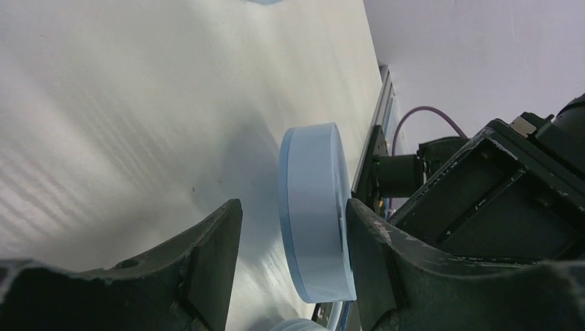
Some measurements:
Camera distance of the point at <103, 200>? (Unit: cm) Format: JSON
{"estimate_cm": 11.7}
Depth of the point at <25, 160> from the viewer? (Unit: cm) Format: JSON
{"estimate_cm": 9.7}
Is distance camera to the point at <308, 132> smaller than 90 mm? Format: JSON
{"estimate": false}
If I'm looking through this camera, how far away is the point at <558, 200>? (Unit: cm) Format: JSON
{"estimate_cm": 12.3}
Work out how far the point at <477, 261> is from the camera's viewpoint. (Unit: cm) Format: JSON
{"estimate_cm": 13.5}
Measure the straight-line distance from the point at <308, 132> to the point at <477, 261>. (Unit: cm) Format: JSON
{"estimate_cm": 10.2}
